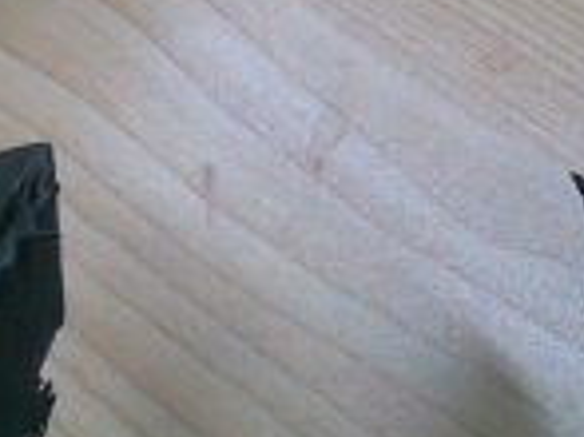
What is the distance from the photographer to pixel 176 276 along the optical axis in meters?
0.128

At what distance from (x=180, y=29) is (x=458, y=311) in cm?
6.6

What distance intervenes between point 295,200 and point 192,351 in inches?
1.10

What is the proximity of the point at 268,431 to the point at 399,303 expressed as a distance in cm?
2.6

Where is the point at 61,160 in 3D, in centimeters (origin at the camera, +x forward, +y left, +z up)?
(13.6, 3.7, 0.9)

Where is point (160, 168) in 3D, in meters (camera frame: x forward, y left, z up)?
(0.135, 0.021, 0.008)

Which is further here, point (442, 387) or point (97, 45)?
point (97, 45)

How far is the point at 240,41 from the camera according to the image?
5.74 inches

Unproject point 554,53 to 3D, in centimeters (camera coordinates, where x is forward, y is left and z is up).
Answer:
(14.6, -4.4, 2.8)

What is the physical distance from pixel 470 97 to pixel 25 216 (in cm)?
8.3

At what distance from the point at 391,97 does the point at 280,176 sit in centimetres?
2.4

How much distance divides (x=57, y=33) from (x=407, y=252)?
7.0 cm

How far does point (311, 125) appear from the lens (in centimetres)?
13.9

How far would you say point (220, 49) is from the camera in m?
0.145

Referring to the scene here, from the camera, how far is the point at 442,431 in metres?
0.120

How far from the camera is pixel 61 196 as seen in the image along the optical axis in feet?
0.437

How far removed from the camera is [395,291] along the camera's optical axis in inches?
5.05

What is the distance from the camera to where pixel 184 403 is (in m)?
0.121

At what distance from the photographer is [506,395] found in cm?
12.2
